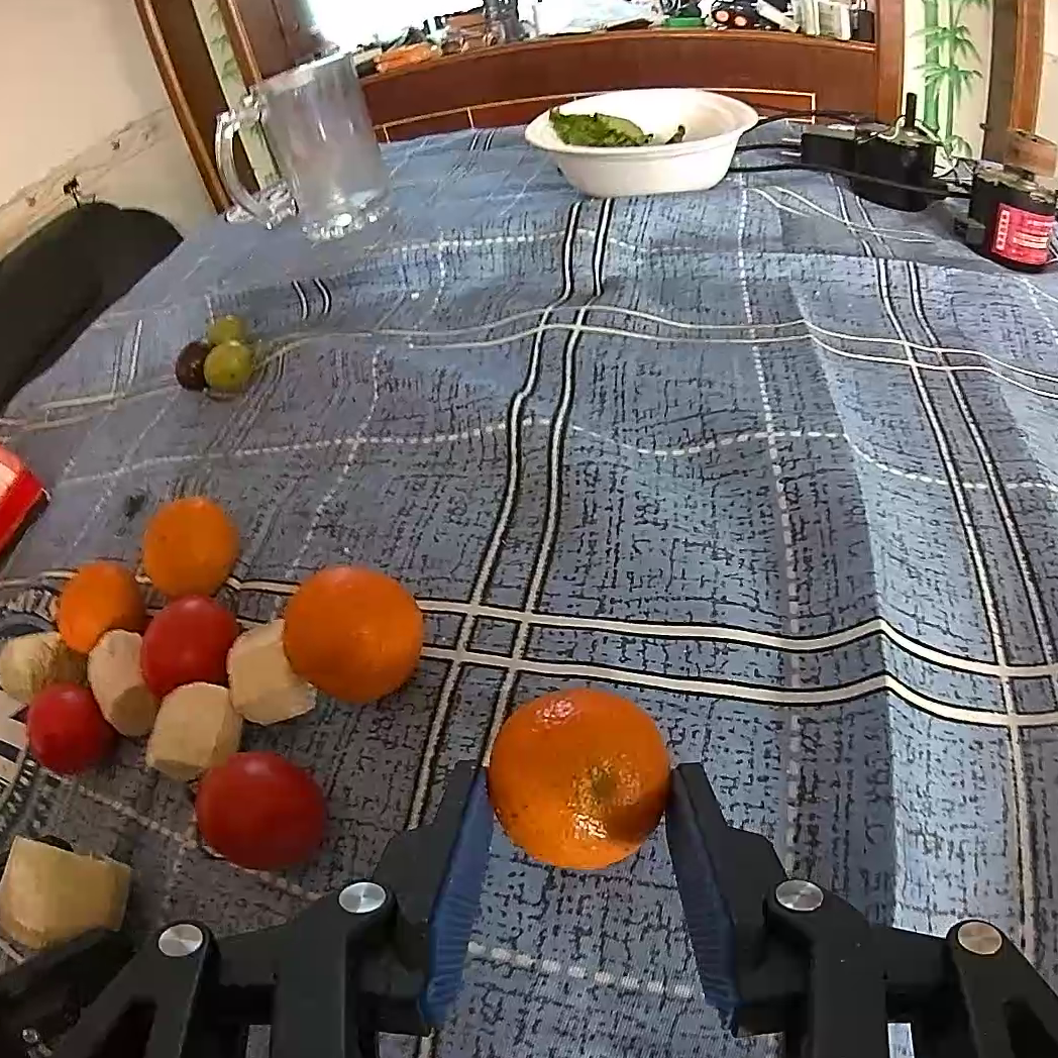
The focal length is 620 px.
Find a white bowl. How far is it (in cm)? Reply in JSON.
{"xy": [656, 169], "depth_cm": 29.5}
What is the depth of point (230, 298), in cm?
29.9
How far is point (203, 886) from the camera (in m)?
0.135
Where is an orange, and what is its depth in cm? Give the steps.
Pixel: (577, 774)
Edges: (488, 778), (668, 778)
Span in the image = 668 - 488 = 180 px
Real span: about 3.4 cm
Depth = focal length * real span / span in the image = 620 * 3.4 / 180 = 11.7 cm
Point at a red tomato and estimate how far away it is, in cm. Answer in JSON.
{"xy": [257, 807], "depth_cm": 12.2}
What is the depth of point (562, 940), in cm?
12.1
